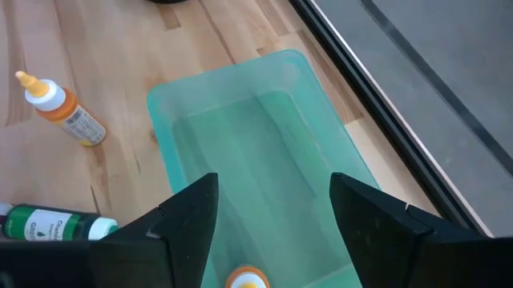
Prompt: How far forward until the jaws are level with the orange bottle seen at (59, 110)? (Unit: centimeters) Number only.
Response: 15

Prompt: The orange bottle seen at (59, 110) sits on which side of the fingers, left or right?
Response: left

